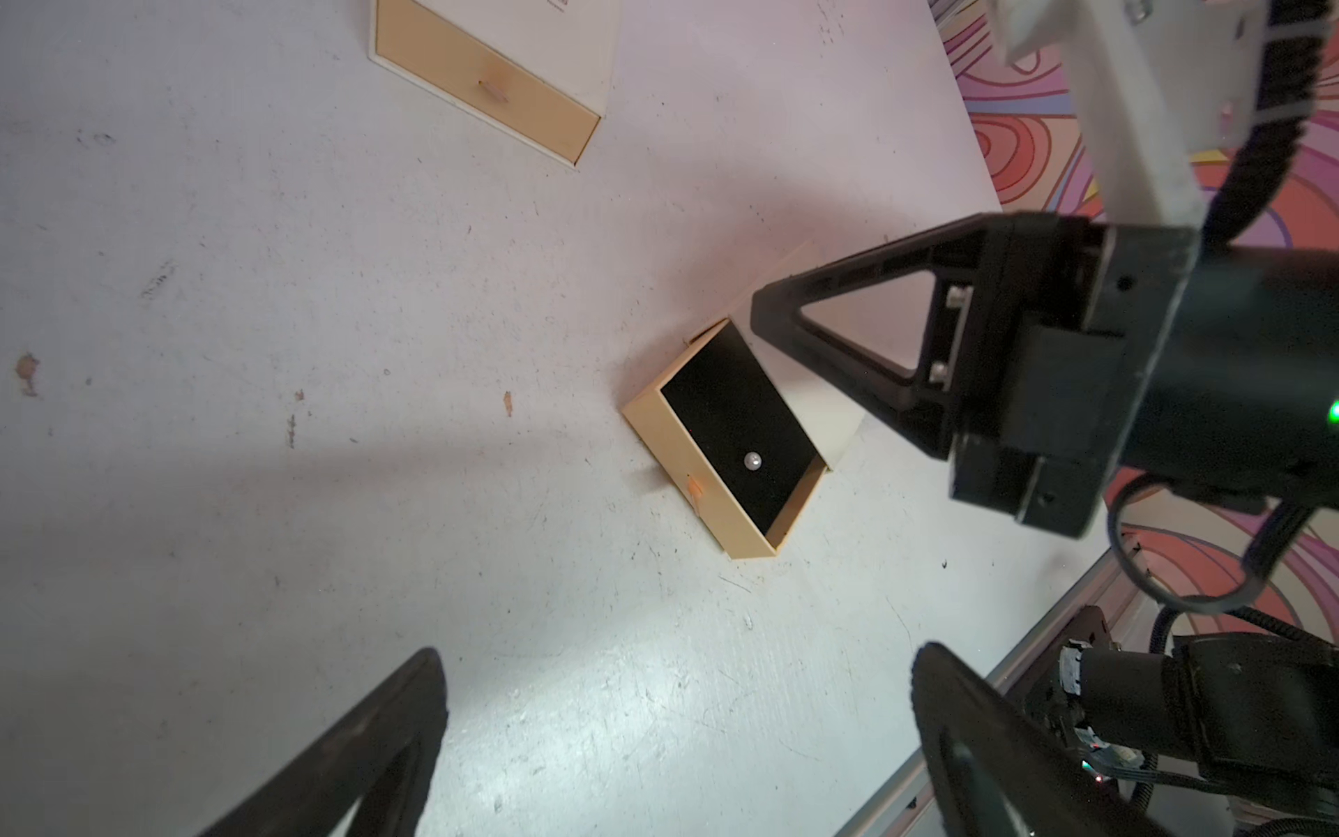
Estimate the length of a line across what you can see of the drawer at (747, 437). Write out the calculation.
Real size ≈ 6.8 cm
Endpoints: (679, 488), (789, 406)
Size in the image = √((789 - 679)² + (488 - 406)²) = 137 px
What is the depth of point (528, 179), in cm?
22.0
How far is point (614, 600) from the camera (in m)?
0.193
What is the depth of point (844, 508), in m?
0.287
